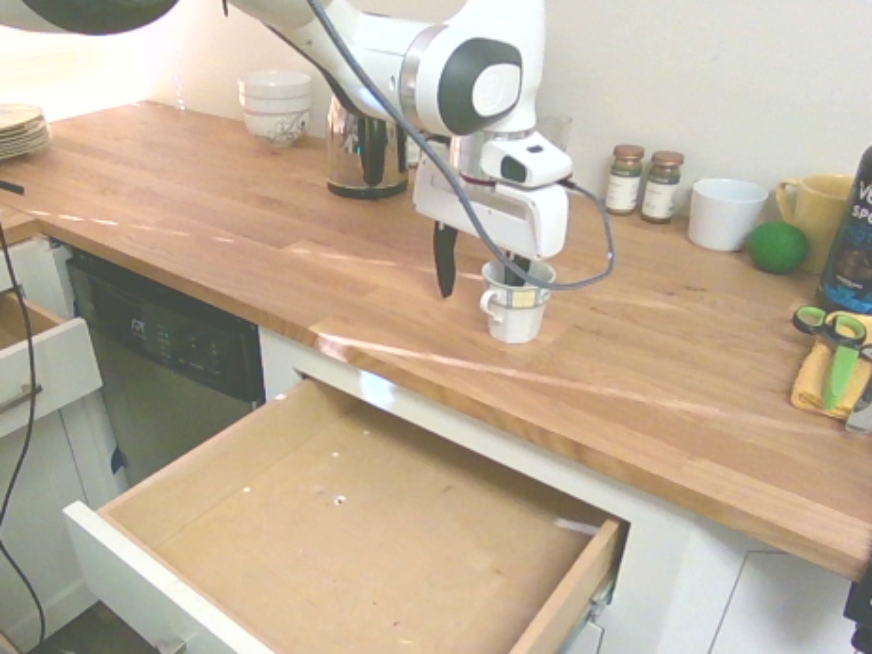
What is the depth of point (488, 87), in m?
0.656
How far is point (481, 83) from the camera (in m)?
0.648
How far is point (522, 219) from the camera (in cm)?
76.3
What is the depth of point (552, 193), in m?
0.738
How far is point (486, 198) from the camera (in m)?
0.795
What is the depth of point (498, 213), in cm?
78.6
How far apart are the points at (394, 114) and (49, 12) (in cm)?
39.9
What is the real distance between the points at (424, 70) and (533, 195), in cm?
17.0
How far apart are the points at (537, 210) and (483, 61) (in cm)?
16.3
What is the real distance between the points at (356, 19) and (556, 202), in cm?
26.1
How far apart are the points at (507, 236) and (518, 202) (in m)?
0.040
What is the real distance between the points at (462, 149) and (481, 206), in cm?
7.0
